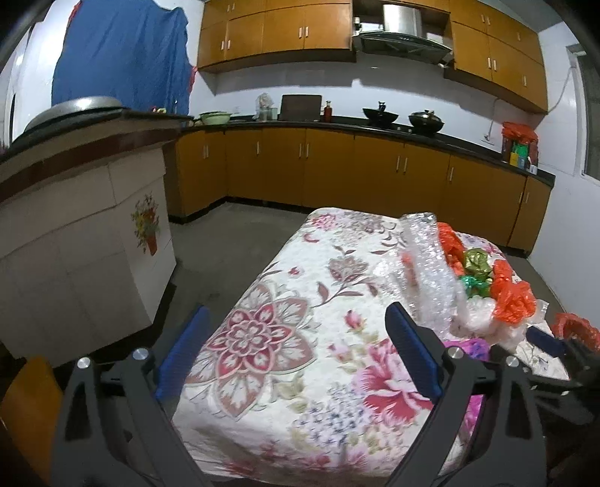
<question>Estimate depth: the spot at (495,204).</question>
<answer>1.34m</answer>
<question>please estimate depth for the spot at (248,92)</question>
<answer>2.10m</answer>
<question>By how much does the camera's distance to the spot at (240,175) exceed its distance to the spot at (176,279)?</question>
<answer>0.85m</answer>
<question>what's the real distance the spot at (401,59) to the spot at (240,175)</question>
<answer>1.95m</answer>
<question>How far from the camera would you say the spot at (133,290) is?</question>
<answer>0.56m</answer>
